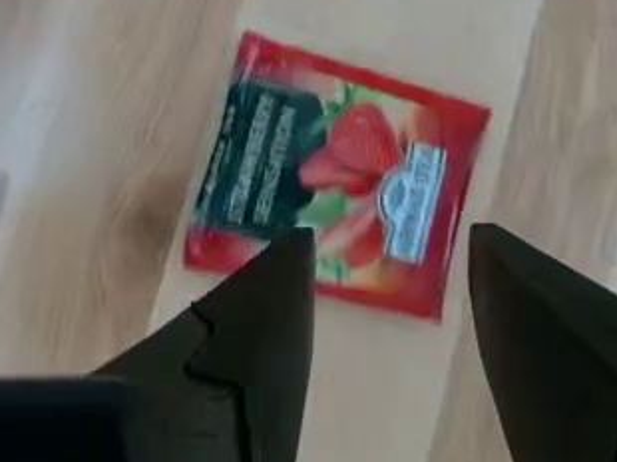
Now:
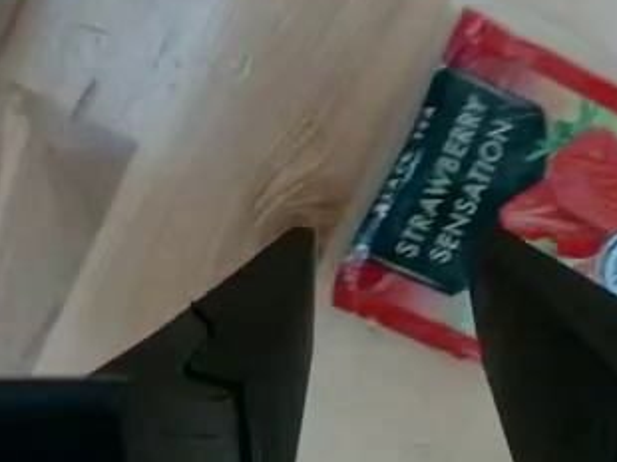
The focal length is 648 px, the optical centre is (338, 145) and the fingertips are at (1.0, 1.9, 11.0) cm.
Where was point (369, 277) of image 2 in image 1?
[209, 241]
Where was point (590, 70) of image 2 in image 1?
[346, 62]
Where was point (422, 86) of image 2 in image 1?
[223, 93]
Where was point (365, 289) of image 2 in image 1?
[207, 251]
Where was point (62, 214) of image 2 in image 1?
out of view
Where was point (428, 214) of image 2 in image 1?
[246, 185]
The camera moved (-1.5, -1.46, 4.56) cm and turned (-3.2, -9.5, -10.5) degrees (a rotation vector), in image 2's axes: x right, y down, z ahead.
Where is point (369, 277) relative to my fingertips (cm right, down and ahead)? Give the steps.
In image 1: (209, 241)
Lens distortion: small
Without the rotation = (209, 241) rotated by (3.2, 9.5, 10.5) degrees = (306, 188)
Parallax in y = 188 − 277 = -89 px
Pixels from centre = 188 − 145 = 43 px
Depth = (focal length × move down − pixels from centre × move ahead) / parallax = (648 × (-1.46) − 43 × 4.56) / (-89) = (-946.08 − 196.08) / (-89) = -1142.16 / (-89) = 12.8 cm
Right of the camera = (x − centre x) × depth / focal length = (369 − 338) × 12.8 / 648 = 0.6 cm
Down from the camera = (y − centre y) × depth / focal length = (277 − 145) × 12.8 / 648 = 2.6 cm
Offset = (right, down, depth) − fingertips = (0.6, 2.6, 12.8) − (1.0, 1.9, 11.0) = (-0.4, 0.7, 1.8) cm
Is that point where the fingertips would close? maybe
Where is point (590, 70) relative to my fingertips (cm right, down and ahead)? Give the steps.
In image 1: (346, 62)
Lens distortion: small
Without the rotation = (346, 62) rotated by (3.2, 9.5, 10.5) degrees = (474, 36)
Parallax in x = 474 − 590 = -116 px
Pixels from centre = 474 − 338 = 136 px
Depth = (focal length × move right − pixels from centre × move ahead) / parallax = (648 × (-1.5) − 136 × 4.56) / (-116) = (-972 − 620.16) / (-116) = -1592.16 / (-116) = 13.7 cm
Right of the camera = (x − centre x) × depth / focal length = (590 − 338) × 13.7 / 648 = 5.3 cm
Down from the camera = (y − centre y) × depth / focal length = (70 − 145) × 13.7 / 648 = -1.6 cm
Offset = (right, down, depth) − fingertips = (5.3, -1.6, 13.7) − (1.0, 1.9, 11.0) = (4.3, -3.5, 2.7) cm
Is that point where the fingertips would close? no
